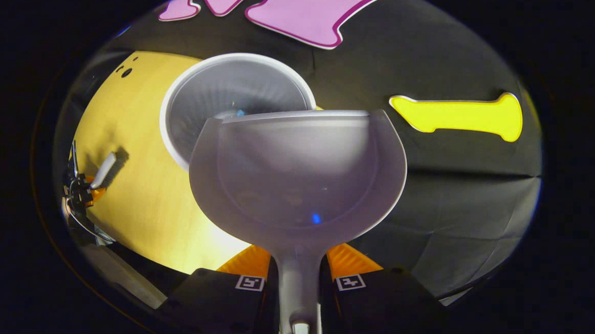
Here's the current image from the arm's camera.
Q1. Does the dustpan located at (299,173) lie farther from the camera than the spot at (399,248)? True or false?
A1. false

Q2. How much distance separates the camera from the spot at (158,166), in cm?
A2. 32.5 cm

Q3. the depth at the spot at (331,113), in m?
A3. 0.168 m

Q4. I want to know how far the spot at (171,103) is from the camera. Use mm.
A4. 144 mm

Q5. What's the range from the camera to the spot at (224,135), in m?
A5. 0.176 m

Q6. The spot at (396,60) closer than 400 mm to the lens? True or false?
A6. true

